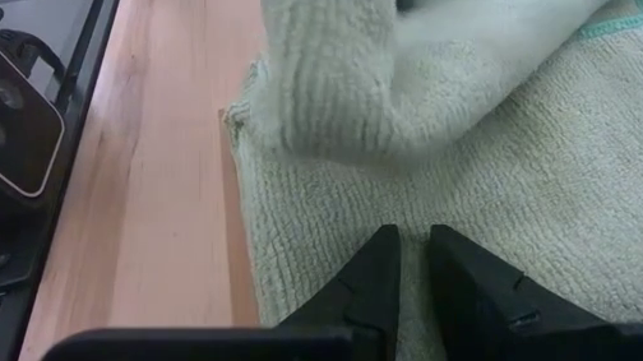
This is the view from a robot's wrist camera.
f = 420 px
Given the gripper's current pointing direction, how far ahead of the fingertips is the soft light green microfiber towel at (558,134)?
3.0 cm forward.
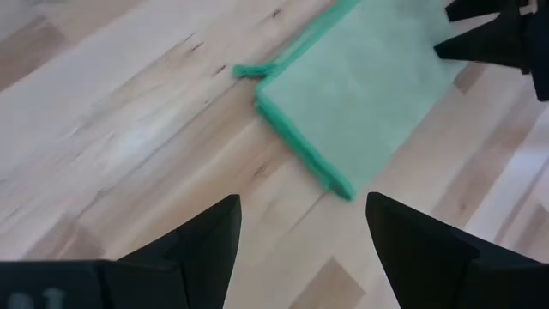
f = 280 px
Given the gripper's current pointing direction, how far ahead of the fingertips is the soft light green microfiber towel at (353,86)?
16.9 cm forward.
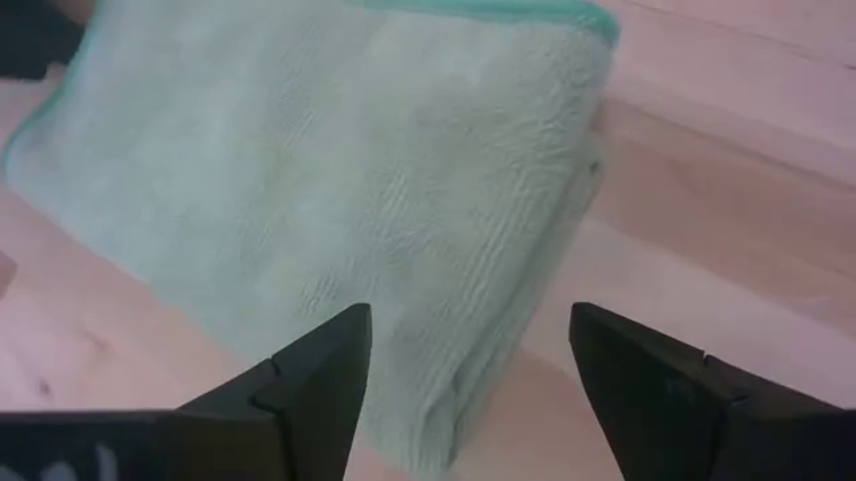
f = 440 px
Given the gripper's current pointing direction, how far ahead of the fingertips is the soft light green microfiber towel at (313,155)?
6.6 cm forward.
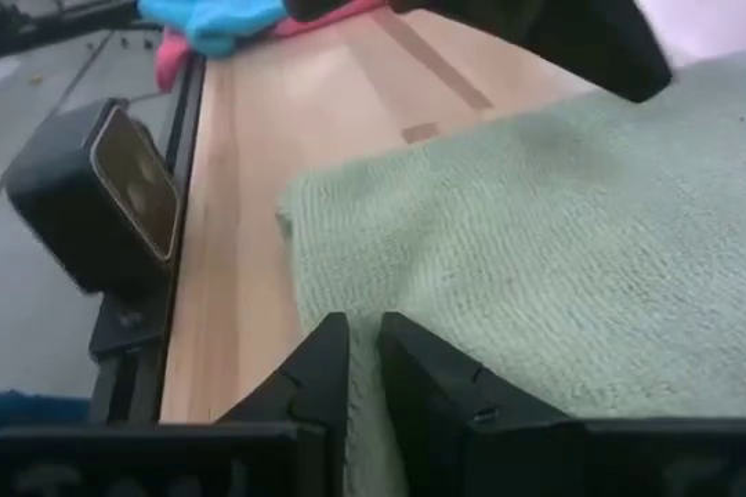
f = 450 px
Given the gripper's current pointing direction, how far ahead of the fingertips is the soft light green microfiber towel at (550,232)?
2.8 cm forward.
